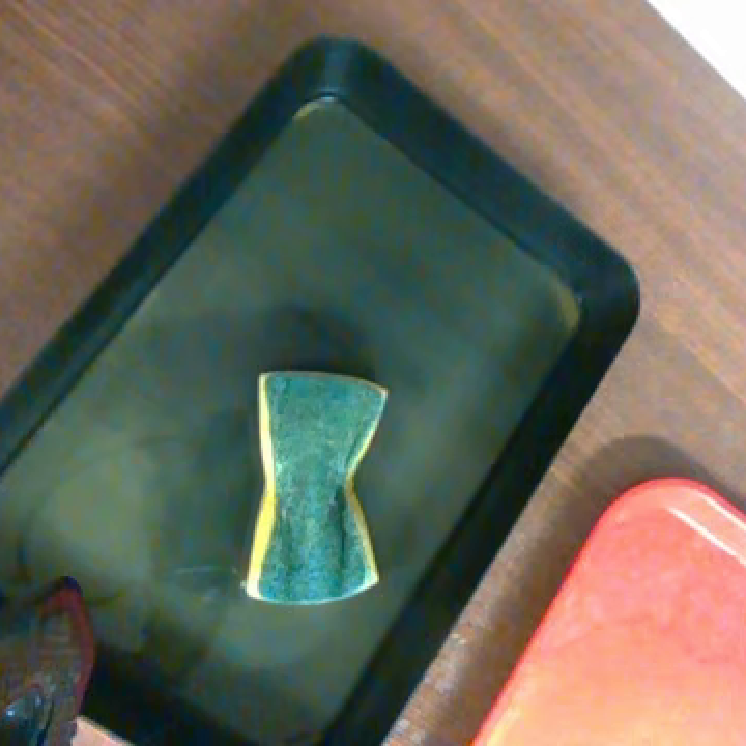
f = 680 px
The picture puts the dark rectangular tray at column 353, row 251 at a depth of 32 cm.
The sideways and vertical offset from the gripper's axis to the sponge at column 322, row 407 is 4 cm left and 6 cm down.
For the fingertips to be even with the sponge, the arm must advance 17 cm.
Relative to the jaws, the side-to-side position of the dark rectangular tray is 3 cm left.
